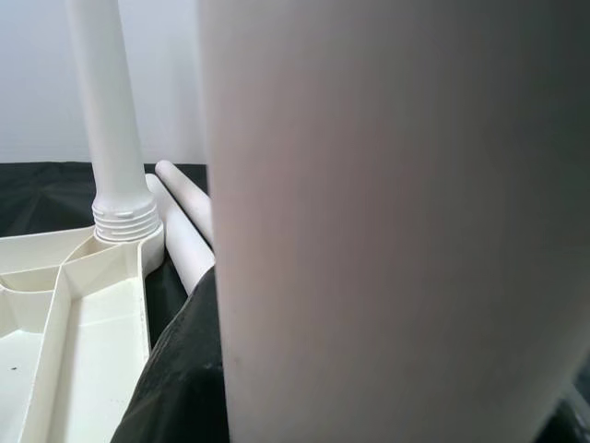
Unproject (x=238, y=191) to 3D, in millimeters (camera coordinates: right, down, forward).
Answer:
(-9, -4, 57)

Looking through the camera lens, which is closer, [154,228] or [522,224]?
[522,224]

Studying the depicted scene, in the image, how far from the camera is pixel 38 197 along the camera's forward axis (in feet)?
1.558

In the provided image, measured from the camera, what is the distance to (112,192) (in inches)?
11.68

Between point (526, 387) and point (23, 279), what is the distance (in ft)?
1.150

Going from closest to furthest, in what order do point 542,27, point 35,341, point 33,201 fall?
point 542,27, point 35,341, point 33,201

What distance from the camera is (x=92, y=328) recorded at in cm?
28.2

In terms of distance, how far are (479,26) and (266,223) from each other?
0.036 metres

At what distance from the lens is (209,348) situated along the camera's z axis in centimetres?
6.7

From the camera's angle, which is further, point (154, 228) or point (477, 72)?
point (154, 228)

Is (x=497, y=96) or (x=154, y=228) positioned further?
(x=154, y=228)

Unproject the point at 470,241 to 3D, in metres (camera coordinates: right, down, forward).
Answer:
(0.023, 0.003, 0.049)

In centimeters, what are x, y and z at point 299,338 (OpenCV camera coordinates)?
(0.0, 1.9, 5.7)

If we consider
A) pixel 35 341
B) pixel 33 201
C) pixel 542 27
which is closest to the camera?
pixel 542 27

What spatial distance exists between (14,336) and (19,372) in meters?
0.032

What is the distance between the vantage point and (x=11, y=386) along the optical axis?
0.801 feet

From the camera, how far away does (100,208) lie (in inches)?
11.93

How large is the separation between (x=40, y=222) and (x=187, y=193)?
0.187m

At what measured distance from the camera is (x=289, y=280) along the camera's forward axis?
0.055m

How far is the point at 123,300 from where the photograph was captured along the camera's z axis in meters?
0.309

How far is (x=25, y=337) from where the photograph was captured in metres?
0.272

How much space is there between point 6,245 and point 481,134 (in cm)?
38.0
